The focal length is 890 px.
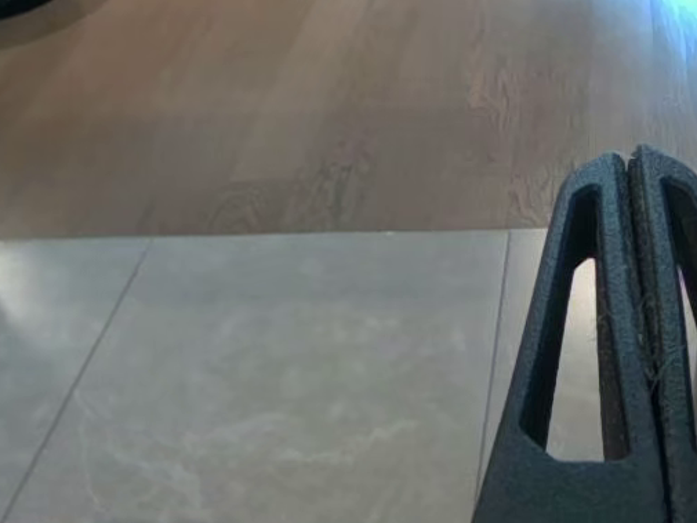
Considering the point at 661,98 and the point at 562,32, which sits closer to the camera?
the point at 661,98

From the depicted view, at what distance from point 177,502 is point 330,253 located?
43.0cm

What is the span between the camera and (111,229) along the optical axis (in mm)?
1576

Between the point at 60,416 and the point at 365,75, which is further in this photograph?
the point at 365,75

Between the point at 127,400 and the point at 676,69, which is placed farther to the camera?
the point at 676,69

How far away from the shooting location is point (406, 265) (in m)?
1.367

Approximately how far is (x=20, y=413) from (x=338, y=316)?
17.29 inches

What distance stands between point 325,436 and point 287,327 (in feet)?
0.667

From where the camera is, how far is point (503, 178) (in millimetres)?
1456

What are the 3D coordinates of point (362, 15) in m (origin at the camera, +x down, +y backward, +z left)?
(-0.517, -1.893, -0.028)

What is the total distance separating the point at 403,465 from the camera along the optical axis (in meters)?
1.127

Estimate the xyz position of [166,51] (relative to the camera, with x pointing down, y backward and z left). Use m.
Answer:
(-0.433, -1.940, 0.366)

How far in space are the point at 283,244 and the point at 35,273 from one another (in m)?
0.391

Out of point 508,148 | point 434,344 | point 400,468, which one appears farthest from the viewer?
point 508,148

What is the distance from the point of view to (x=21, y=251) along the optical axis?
1.584 meters

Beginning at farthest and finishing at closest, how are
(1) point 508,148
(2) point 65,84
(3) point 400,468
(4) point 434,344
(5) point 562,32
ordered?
1. (2) point 65,84
2. (5) point 562,32
3. (1) point 508,148
4. (4) point 434,344
5. (3) point 400,468

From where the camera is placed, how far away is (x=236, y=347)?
132.9 cm

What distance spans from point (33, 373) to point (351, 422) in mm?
482

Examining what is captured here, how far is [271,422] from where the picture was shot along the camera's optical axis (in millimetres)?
1226

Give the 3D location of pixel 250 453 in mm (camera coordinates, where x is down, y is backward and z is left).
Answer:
(244, -1198, 119)

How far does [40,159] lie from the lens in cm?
175.7

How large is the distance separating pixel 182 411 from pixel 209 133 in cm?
61.5

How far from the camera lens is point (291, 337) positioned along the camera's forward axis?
131.7 centimetres
